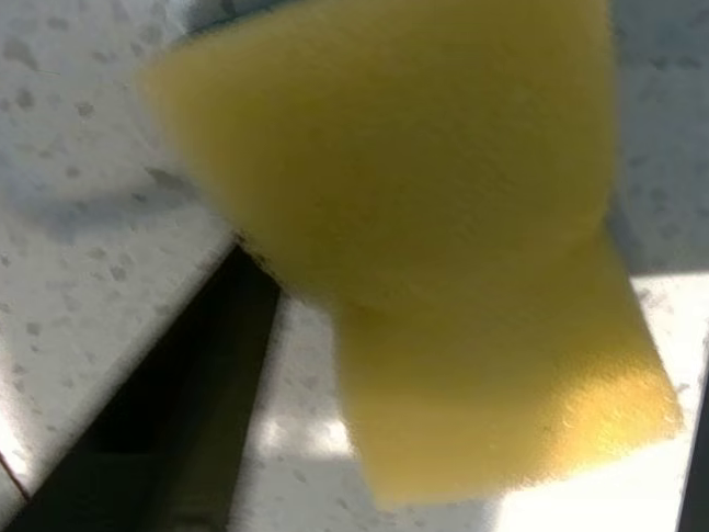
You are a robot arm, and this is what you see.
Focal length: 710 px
Not the pixel distance, the real one: how far is the yellow sponge at x=427, y=222 from the spot at x=635, y=25, in cm? Answer: 4.4 cm.
Tell me how far into the scene the yellow sponge at x=427, y=222 sits, measured from the camera. Give it in cm. Answer: 10.2 cm.
Measure how far the spot at x=109, y=454 and the spot at x=99, y=246 are from each other. Give it in cm. Answer: 5.7 cm.
Say which is nearer to the lens: the spot at x=681, y=90 or the spot at x=99, y=246. Answer: The spot at x=681, y=90.
please estimate depth for the spot at x=109, y=454
Give it in cm. Answer: 8.2 cm.
Give me the depth of the spot at x=635, y=25. Give it in cm. Answer: 10.2 cm.
